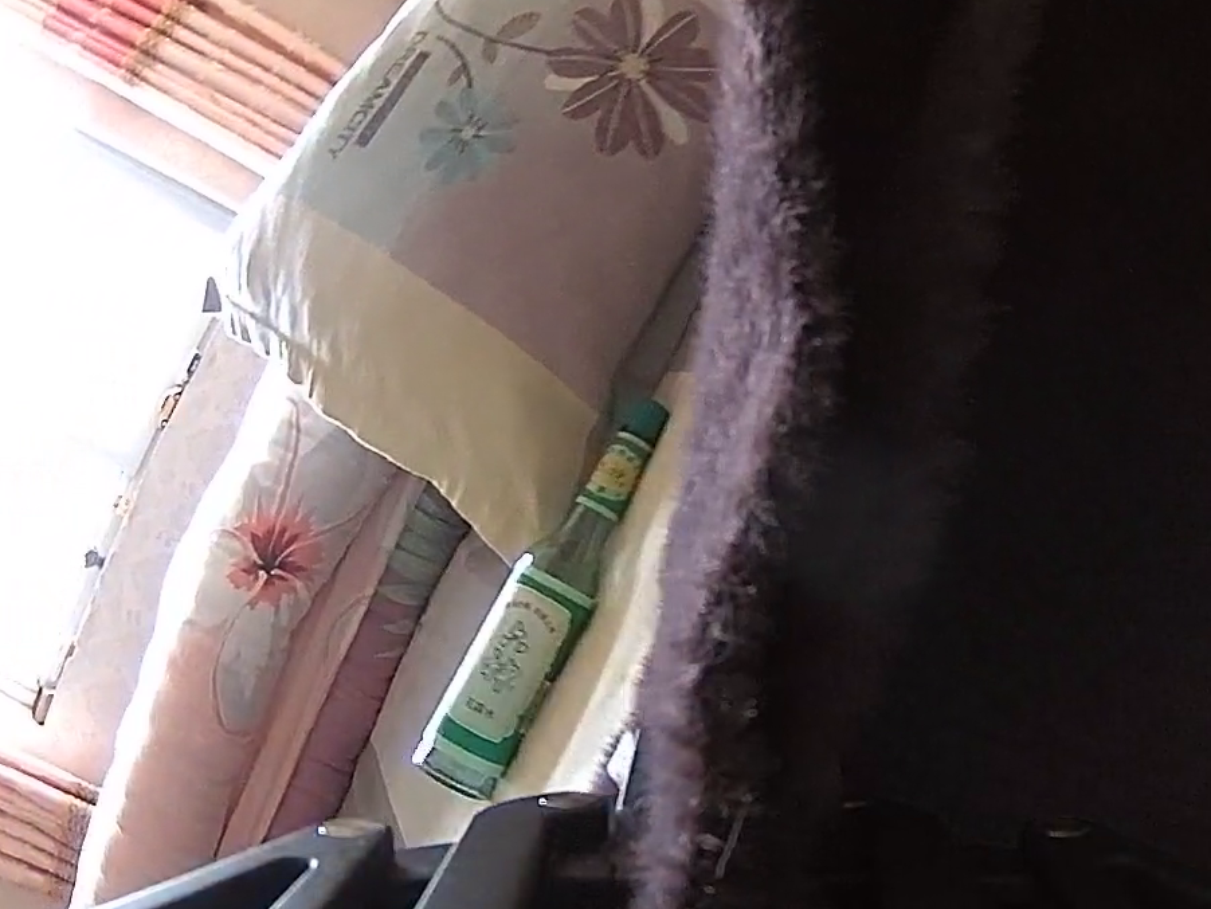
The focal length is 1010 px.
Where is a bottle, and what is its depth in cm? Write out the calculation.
Position in the image: (525, 639)
Edge pixels: (447, 784), (654, 402)
Span in the image = √((654 - 447)² + (784 - 402)²) = 434 px
Physical span ≈ 23.8 cm
Depth = focal length · physical span / span in the image = 1010 · 23.8 / 434 = 55.4 cm
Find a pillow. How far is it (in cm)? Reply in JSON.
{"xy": [466, 239], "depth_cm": 55.3}
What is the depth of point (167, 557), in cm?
221.4
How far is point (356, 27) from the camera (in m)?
2.197
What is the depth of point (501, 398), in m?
0.562
